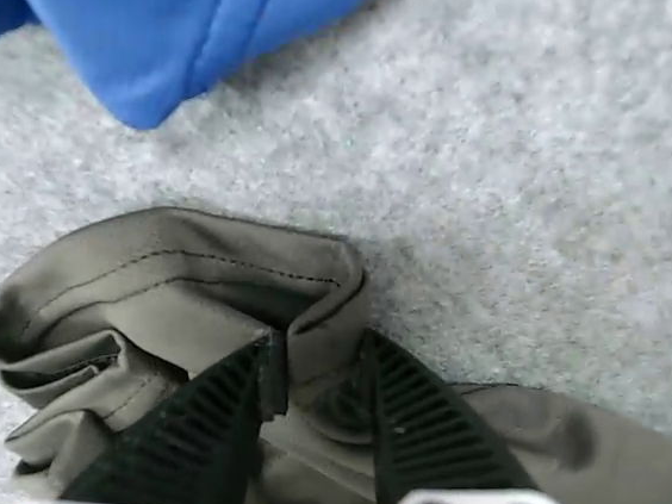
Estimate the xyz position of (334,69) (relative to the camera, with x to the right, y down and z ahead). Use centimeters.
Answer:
(0.0, -3.6, 10.9)

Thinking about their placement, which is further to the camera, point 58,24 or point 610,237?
point 610,237

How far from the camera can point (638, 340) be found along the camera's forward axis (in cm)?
13.8

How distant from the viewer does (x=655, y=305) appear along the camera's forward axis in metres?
0.133

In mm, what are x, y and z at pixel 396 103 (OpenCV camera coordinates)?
(12, -30, 111)

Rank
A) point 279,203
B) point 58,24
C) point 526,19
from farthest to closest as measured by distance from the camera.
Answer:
point 279,203 → point 526,19 → point 58,24

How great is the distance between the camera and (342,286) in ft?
0.405

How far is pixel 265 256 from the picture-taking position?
4.93 inches

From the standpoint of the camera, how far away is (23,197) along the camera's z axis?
0.415 ft

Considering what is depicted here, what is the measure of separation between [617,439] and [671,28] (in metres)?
0.098

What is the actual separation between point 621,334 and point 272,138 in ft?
0.318

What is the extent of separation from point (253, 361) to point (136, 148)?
54mm

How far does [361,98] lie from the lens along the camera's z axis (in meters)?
0.111

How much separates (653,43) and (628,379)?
3.29 inches

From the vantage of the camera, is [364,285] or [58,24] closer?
[58,24]

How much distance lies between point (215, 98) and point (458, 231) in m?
0.061

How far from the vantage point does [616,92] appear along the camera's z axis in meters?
0.109

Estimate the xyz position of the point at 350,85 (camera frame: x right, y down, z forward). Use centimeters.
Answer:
(0.3, -3.4, 11.0)

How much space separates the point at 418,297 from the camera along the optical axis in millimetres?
135

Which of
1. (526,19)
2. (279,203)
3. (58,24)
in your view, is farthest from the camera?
(279,203)

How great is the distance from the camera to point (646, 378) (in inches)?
5.66

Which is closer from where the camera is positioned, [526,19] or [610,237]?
[526,19]

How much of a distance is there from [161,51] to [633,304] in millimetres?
117
